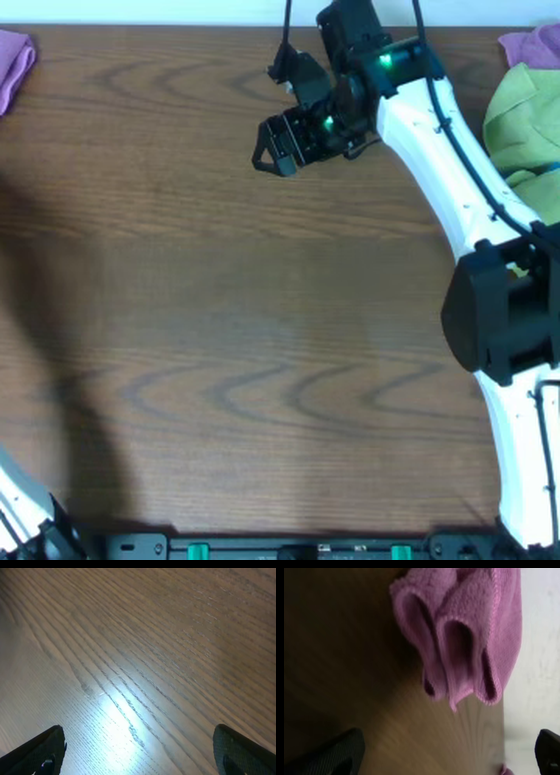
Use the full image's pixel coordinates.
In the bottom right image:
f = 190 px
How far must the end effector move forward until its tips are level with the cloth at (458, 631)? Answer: Approx. 38 mm.
